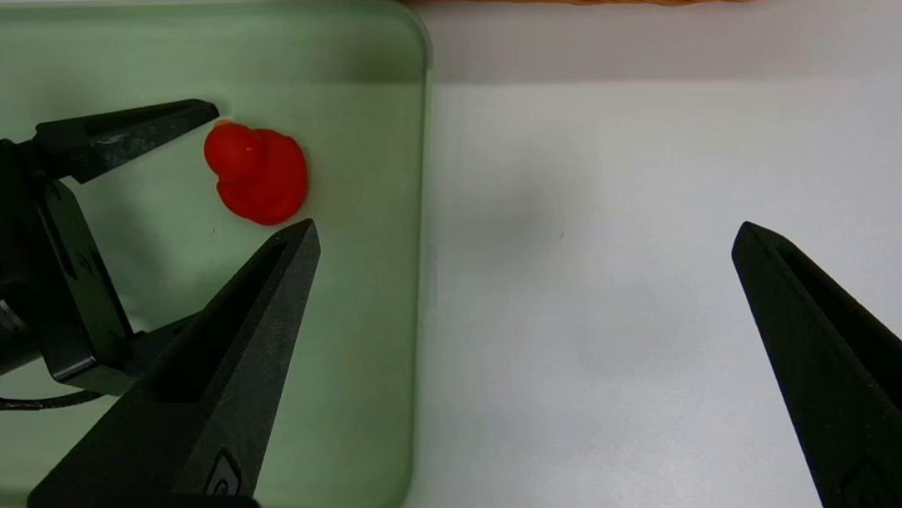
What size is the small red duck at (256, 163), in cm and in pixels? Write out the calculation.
Physical span ≈ 4.4 cm
Edges: (245, 218), (264, 129)
Span in the image = √((264 - 245)² + (218 - 129)²) = 91 px
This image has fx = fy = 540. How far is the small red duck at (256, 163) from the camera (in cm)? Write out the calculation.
Distance = focal length · physical span / span in the image = 540 · 4.4 / 91 = 26.1 cm
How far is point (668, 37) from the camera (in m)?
0.275
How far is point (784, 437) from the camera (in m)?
0.255
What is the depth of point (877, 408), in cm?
7.2
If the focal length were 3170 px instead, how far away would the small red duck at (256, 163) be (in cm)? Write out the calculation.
Distance = focal length · physical span / span in the image = 3170 · 4.4 / 91 = 153.3 cm
